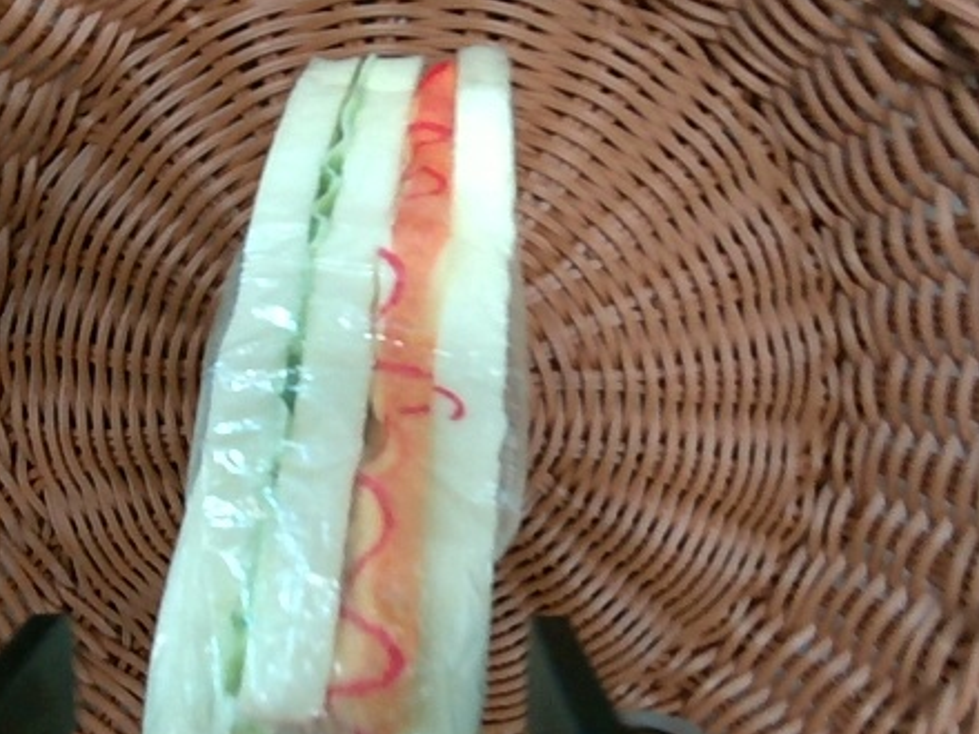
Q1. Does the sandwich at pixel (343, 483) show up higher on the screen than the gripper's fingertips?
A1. yes

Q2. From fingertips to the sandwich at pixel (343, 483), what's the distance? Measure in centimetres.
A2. about 4.4 cm

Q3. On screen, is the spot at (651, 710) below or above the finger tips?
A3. below

